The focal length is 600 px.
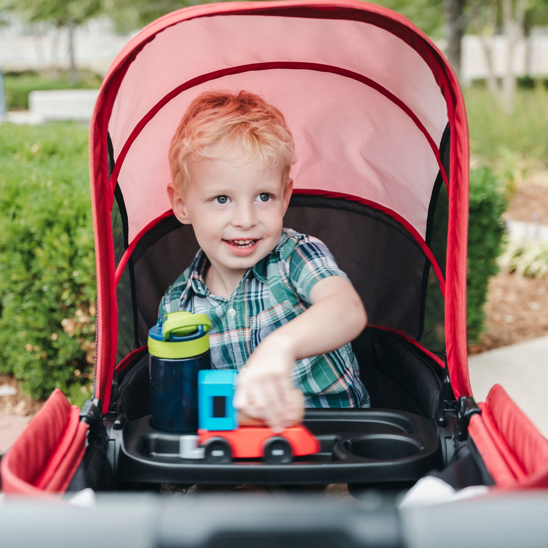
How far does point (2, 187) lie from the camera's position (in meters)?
3.30

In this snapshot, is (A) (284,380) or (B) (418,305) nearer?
(A) (284,380)

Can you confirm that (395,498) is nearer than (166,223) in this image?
Yes

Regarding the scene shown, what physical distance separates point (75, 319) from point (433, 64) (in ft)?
7.36

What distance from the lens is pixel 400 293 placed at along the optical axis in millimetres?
2320

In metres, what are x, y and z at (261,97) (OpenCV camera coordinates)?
(-0.04, -0.60, 2.06)

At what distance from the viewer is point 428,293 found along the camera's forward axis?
2.18m

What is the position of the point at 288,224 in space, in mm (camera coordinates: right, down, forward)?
(57, -198, 2377)

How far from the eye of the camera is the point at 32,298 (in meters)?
3.08

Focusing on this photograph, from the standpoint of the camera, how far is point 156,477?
1.37m

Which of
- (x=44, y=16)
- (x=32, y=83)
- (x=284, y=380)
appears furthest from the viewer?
(x=32, y=83)

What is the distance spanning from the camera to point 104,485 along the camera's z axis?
1.37 meters

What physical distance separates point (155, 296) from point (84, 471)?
0.97 m

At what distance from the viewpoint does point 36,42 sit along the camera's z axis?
38031 millimetres

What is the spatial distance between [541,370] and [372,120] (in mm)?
2325

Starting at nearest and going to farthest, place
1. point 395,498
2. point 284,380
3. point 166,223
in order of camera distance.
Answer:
point 284,380
point 395,498
point 166,223

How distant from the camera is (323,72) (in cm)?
204

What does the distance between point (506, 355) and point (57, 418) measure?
3.25 meters

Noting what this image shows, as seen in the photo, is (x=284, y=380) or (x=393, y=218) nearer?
(x=284, y=380)

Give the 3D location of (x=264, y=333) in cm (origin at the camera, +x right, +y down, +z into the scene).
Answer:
(-3, 18, 182)

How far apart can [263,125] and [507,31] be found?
14.3 metres

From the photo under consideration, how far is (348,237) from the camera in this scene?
2396 mm

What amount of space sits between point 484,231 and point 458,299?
2.28 metres
